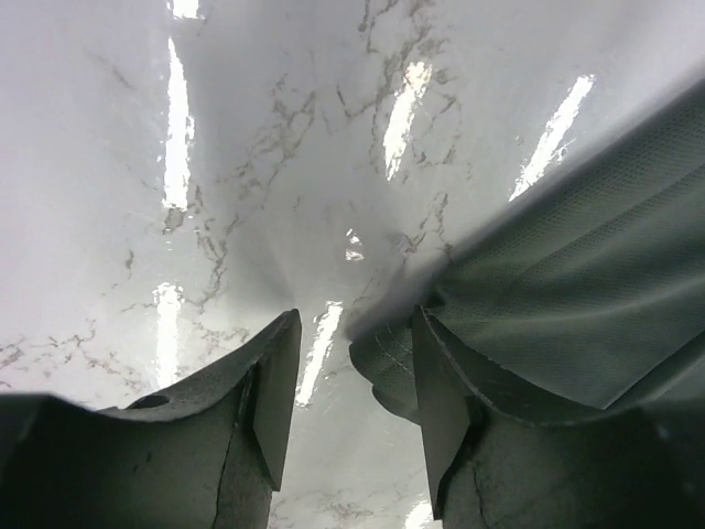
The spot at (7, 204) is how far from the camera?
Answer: 115 millimeters.
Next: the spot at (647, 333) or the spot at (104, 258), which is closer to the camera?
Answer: The spot at (104, 258).
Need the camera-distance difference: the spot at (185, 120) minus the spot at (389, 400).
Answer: -81 millimeters.
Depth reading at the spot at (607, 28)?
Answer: 112 millimeters.
